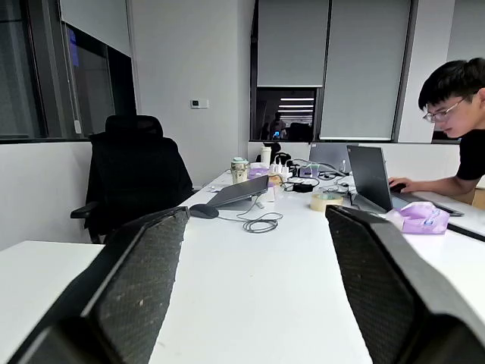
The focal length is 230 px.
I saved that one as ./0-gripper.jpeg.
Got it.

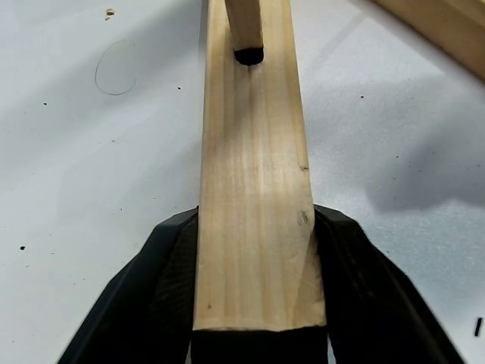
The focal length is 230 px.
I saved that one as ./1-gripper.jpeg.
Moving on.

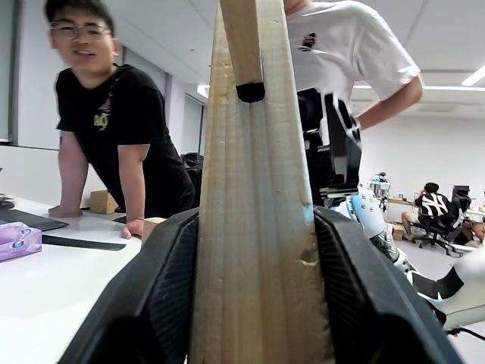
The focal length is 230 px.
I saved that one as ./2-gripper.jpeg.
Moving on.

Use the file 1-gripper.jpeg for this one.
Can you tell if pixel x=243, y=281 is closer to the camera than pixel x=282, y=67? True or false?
true
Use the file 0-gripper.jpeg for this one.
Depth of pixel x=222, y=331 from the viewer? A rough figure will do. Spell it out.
thirty-one centimetres
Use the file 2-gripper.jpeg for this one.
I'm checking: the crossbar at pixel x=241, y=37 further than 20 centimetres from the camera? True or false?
false
